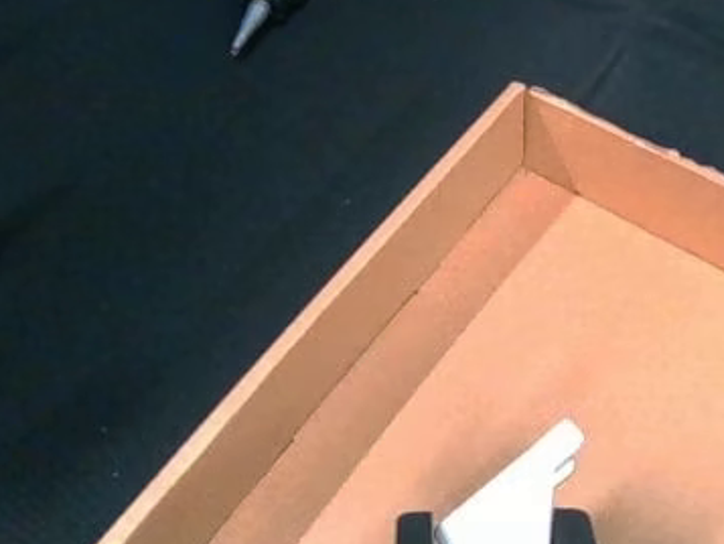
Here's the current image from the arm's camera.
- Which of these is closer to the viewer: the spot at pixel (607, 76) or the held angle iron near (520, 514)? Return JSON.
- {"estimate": "held angle iron near (520, 514)"}
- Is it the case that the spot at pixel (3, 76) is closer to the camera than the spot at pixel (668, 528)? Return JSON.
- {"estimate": false}
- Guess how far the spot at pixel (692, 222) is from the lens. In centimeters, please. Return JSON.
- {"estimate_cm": 25.4}
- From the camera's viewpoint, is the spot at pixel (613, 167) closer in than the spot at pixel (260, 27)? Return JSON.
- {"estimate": true}
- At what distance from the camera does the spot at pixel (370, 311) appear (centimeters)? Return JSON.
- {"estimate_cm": 25.0}
